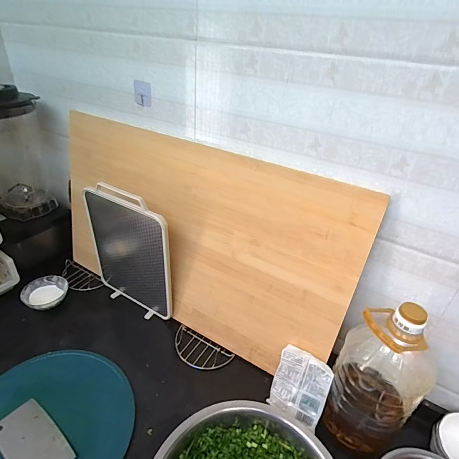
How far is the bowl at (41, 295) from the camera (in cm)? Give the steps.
Edges: (20, 293), (67, 293)
Real size: about 14.1 cm
Apparent size = 67 - 20 = 47 px
Focal length: about 300 px
Depth = focal length * real size / apparent size = 300 * 14.1 / 47 = 90.0 cm
